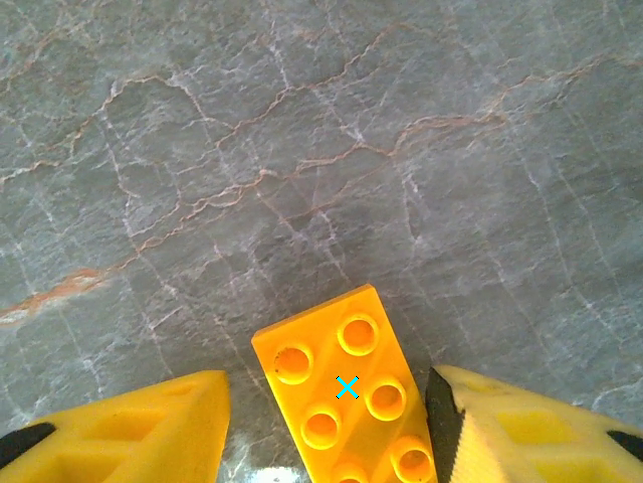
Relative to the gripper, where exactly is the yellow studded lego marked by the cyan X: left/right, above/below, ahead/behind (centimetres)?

0.6 centimeters to the right / 0.3 centimeters up / 0.2 centimeters back.

